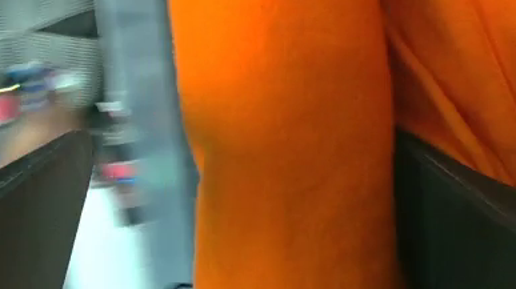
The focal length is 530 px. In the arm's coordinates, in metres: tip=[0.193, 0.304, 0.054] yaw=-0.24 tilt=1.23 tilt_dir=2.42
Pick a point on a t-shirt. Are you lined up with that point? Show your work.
T-shirt: at (282, 43)
Going straight down, the gripper lands at: (368, 114)
Gap right in the image ≈ 0.022 m (measured parallel to the ground, though from here the point appears left of the landing spot)
Gap up in the image ≈ 0.037 m
Image right, in the arm's axes = (cos(yaw), sin(yaw)) = (cos(-0.24), sin(-0.24)) = (0.971, -0.238)
Image up, in the arm's axes = (-sin(yaw), cos(yaw)) = (0.238, 0.971)
Move = gap right * image right + gap up * image up = 0.022 * (0.971, -0.238) + 0.037 * (0.238, 0.971) = (0.030, 0.031) m
Goal = tip + move = (0.193, 0.304) + (0.030, 0.031) = (0.223, 0.335) m
Distance to move = sqrt(0.030^2 + 0.031^2) = 0.043 m
Lined up (within 0.02 m)? 0.043 >= 0.02, so no
